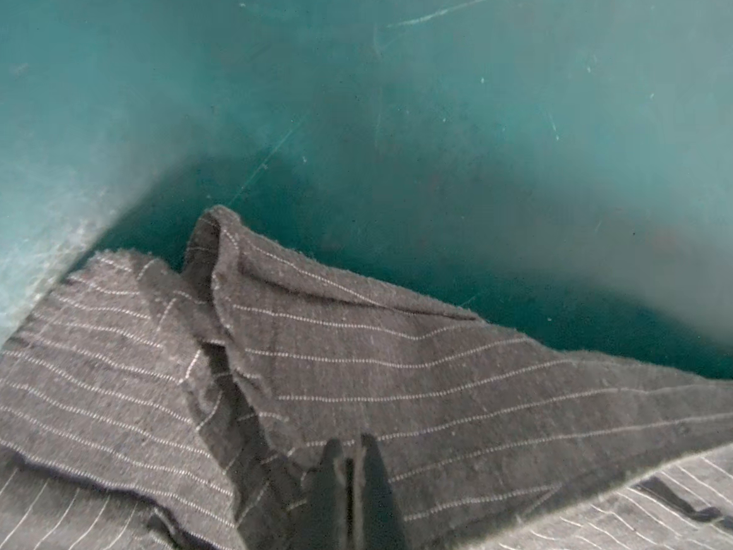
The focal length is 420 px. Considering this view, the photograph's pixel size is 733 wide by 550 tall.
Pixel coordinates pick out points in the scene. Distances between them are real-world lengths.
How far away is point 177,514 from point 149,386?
55mm

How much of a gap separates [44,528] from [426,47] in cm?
21.5

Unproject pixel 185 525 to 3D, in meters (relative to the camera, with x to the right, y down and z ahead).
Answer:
(-0.072, 0.092, 0.175)

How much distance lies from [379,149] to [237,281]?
68 mm

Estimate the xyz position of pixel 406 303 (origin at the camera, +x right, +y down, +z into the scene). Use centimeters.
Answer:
(1.5, 0.9, 16.6)

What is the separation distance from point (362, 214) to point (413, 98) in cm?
4.4

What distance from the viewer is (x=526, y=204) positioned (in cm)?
18.1

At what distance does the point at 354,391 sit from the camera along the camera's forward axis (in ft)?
0.487

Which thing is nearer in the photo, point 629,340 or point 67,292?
point 67,292

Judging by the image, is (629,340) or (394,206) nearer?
(394,206)

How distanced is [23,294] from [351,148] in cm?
12.3

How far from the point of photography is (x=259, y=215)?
15.3 centimetres

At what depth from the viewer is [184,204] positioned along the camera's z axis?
144 millimetres

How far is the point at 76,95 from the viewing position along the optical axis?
12.4cm

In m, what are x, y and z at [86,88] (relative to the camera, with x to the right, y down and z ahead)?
(-0.088, -0.055, 0.124)

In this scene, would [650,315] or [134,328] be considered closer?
[134,328]

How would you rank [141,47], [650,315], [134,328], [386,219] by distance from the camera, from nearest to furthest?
[141,47] → [134,328] → [386,219] → [650,315]

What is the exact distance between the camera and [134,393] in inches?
5.98

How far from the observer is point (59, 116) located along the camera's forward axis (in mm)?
125

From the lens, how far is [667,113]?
18.4 cm

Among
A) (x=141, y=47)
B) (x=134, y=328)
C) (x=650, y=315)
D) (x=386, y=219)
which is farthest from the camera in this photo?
(x=650, y=315)

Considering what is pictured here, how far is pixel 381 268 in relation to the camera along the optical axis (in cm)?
17.3

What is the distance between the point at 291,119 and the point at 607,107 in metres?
0.131
